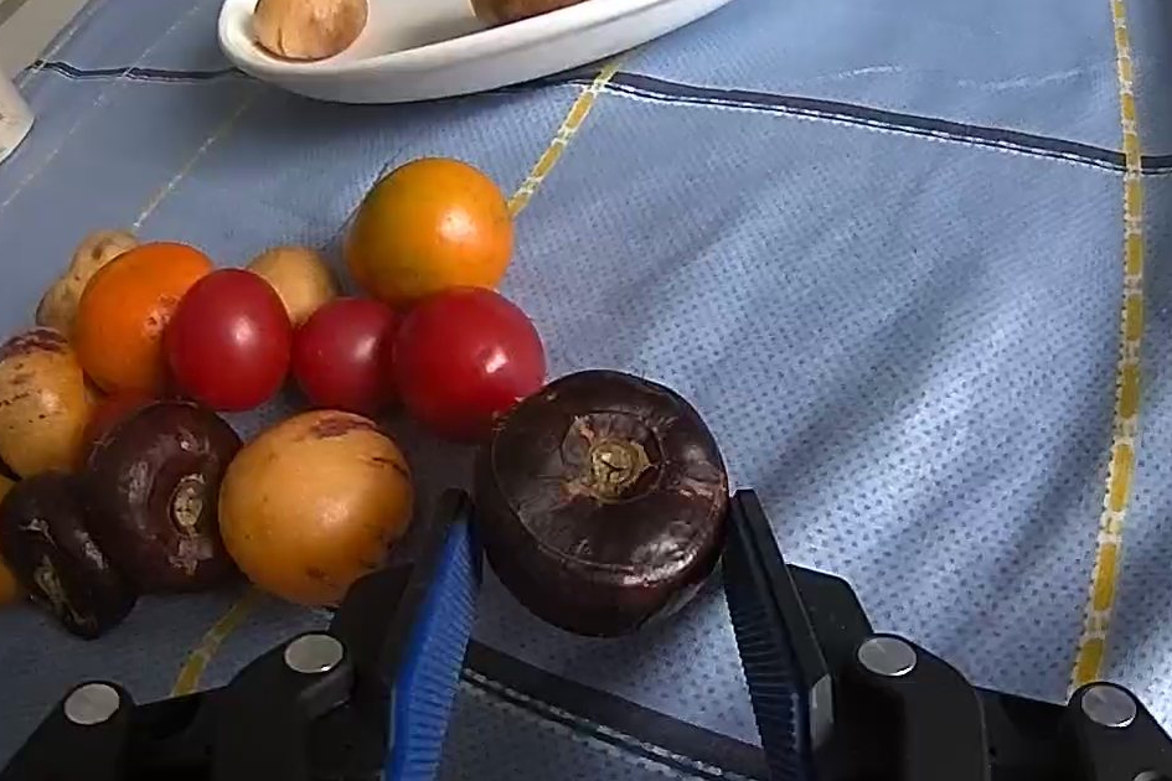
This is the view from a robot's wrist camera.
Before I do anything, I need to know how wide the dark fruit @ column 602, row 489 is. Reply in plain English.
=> 1.5 inches or so.
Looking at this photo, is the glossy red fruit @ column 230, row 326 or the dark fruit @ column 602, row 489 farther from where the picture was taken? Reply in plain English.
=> The glossy red fruit is farther.
